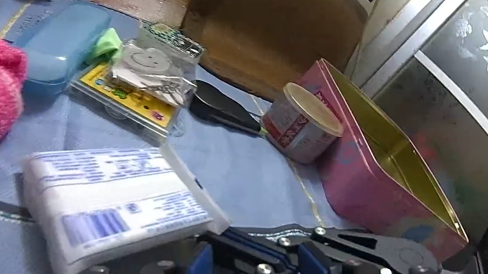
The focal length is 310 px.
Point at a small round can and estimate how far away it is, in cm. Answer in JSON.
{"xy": [302, 122], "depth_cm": 29.9}
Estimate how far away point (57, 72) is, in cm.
15.1
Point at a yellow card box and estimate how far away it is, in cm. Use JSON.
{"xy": [130, 97], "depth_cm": 20.4}
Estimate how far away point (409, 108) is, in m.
0.65
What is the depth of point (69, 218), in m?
0.11
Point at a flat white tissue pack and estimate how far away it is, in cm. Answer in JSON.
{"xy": [114, 200], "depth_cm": 13.0}
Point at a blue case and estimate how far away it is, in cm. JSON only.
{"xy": [56, 48], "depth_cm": 15.5}
